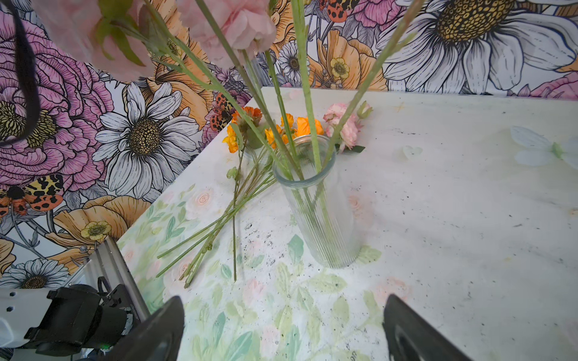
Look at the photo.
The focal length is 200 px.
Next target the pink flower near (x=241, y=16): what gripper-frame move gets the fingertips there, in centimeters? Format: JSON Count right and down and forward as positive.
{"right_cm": -2.8, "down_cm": -12.8, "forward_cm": 12.4}
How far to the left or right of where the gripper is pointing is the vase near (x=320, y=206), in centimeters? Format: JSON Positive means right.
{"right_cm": 4.2}
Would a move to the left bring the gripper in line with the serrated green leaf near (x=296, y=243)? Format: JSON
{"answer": false}
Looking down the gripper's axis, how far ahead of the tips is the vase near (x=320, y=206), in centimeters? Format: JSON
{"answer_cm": 12.6}
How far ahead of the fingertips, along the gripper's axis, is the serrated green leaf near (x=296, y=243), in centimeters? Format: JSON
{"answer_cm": 23.5}
